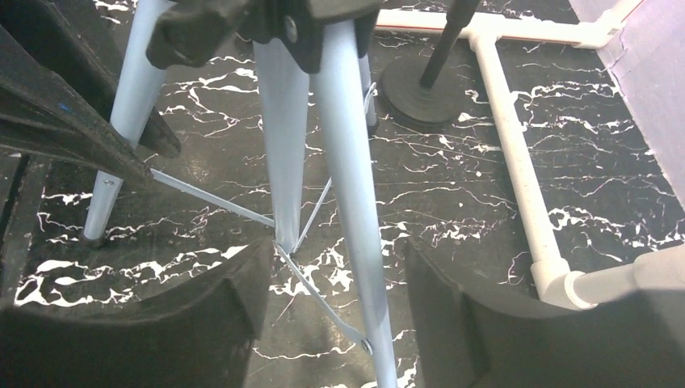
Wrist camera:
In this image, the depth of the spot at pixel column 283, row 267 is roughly 327 mm.
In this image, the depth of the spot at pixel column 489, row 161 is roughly 412 mm.
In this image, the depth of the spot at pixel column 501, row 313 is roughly 65 mm.
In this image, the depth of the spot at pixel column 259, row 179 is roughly 362 mm.
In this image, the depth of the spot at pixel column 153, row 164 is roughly 352 mm.
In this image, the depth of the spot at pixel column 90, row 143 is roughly 148 mm.
